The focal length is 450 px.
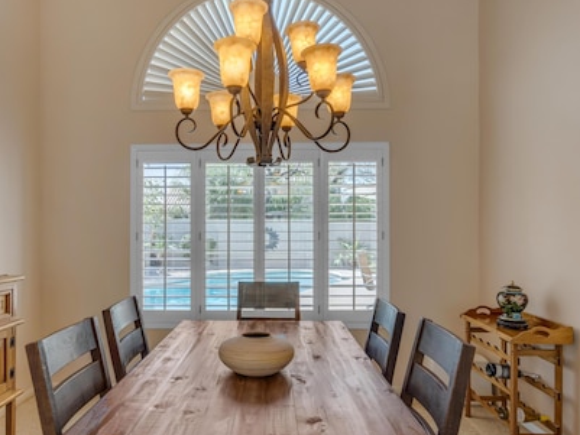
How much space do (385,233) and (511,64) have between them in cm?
148

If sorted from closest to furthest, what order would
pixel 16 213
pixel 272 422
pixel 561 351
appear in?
pixel 272 422
pixel 561 351
pixel 16 213

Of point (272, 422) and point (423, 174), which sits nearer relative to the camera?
point (272, 422)

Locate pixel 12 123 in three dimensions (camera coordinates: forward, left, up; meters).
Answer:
(3.27, 2.09, 0.70)

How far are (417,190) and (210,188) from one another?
167 centimetres

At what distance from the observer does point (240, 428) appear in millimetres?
1167

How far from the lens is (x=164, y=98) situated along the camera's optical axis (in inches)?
145

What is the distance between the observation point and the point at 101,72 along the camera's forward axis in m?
3.69

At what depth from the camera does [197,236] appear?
11.8 feet

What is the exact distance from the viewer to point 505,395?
3227 millimetres

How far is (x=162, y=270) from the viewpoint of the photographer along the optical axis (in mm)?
3568

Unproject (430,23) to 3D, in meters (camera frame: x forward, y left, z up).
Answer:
(3.81, -1.11, 1.54)

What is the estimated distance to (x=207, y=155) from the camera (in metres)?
3.65

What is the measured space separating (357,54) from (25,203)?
2.92 meters

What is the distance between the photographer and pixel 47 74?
367 centimetres

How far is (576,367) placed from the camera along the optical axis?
260 centimetres

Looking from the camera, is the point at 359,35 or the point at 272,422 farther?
the point at 359,35

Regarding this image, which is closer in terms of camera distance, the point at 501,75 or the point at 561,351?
the point at 561,351

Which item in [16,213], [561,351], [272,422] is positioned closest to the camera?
[272,422]

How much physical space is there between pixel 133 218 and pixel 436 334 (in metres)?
2.76

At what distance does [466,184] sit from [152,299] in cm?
272

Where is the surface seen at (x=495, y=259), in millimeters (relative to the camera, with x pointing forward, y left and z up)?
(3486, -1549, -332)

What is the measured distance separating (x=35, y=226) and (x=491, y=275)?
365 cm
